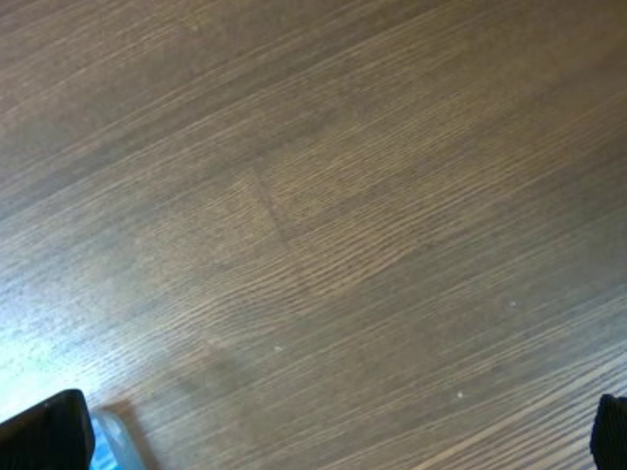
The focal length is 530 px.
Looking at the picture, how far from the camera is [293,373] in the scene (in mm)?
340

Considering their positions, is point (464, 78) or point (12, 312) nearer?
point (464, 78)

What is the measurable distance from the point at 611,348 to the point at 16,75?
1.435ft

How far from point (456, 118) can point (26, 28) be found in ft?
1.000

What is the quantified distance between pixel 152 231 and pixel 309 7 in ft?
0.606

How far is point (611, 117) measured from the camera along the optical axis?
32.5 centimetres

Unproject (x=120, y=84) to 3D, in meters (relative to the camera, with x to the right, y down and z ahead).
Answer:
(-0.131, -0.103, 0.368)

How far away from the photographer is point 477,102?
337 millimetres

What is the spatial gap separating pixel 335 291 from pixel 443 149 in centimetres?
11.7

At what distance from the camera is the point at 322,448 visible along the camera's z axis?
334 mm

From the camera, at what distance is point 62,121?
0.371 m

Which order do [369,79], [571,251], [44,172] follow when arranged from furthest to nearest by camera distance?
[44,172]
[369,79]
[571,251]

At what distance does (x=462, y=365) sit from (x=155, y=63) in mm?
287

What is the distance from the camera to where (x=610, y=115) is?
0.326 m

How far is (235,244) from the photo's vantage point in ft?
1.149

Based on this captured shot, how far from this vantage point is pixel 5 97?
0.377 metres

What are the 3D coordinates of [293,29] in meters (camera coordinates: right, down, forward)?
(-0.013, -0.139, 0.355)

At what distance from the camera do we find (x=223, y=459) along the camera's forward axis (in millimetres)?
342

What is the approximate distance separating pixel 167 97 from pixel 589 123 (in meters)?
0.282

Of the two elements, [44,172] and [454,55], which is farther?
[44,172]

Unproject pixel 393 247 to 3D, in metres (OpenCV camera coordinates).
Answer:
(0.052, 0.008, 0.337)

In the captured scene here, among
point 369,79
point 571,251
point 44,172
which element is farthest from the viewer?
point 44,172

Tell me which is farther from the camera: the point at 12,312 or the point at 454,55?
the point at 12,312
